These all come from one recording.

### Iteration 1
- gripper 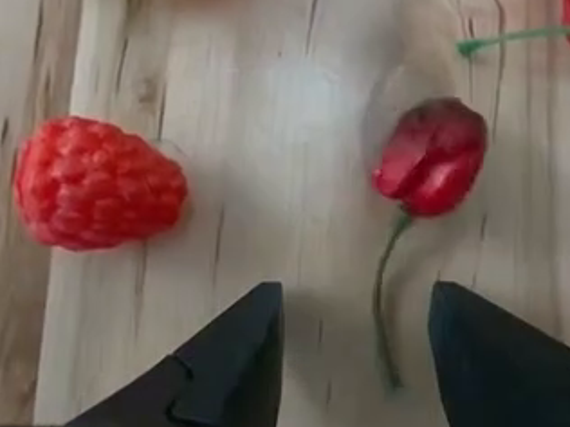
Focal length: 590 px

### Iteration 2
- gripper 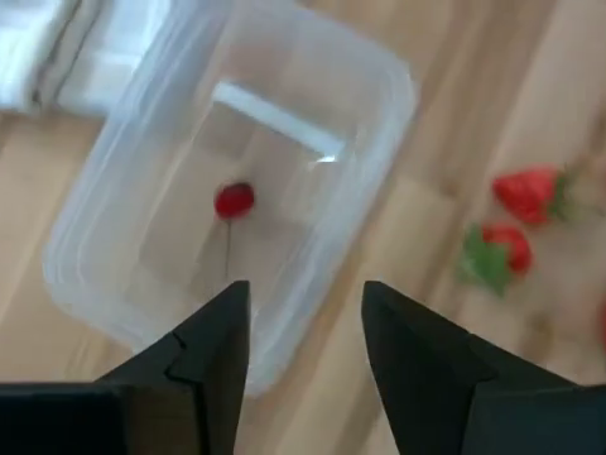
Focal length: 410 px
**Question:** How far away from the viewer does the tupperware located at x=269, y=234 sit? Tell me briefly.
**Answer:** Estimated at 23.6 cm.

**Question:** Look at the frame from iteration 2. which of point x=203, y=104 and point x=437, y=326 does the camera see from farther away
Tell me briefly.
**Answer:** Farther: point x=203, y=104

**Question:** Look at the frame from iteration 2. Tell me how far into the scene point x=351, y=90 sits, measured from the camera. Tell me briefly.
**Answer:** Looks like 24.4 cm.

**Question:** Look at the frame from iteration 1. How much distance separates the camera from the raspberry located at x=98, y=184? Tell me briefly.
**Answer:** Around 9.6 cm.

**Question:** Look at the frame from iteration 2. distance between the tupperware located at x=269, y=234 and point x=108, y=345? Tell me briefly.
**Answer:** Roughly 11.5 cm in a straight line.

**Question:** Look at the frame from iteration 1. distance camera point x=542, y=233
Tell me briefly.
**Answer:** Close to 11.2 cm.

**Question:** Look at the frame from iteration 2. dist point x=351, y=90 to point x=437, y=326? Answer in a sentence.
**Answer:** My estimate is 19.3 cm.

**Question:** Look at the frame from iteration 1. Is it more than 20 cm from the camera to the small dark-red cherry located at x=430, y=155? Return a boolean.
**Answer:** false

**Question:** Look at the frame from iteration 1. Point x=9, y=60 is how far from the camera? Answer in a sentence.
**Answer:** Its depth is about 11.7 cm.

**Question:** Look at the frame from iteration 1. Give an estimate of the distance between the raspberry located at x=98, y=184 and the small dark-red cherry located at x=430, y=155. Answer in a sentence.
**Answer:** That's roughly 5.7 cm.

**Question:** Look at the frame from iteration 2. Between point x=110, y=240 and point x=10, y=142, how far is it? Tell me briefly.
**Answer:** approx 8.6 cm

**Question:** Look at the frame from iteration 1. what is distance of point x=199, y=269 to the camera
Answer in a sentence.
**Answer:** The depth is 11.3 cm.

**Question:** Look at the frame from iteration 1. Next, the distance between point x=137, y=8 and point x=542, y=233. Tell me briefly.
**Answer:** Estimated: 9.2 cm.

